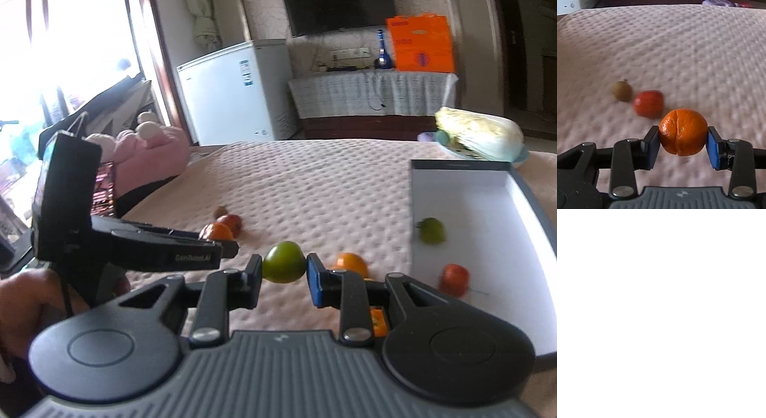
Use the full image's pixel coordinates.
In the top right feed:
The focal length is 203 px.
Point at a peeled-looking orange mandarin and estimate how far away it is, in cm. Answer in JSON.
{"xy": [683, 131], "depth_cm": 13.5}
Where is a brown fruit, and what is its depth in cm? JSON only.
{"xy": [621, 90], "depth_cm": 24.0}
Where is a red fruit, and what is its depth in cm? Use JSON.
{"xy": [648, 103], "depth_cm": 21.5}
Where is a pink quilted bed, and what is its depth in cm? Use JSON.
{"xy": [656, 49], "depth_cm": 34.1}
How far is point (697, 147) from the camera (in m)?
0.135
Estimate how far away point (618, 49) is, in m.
0.341
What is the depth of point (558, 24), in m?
0.421
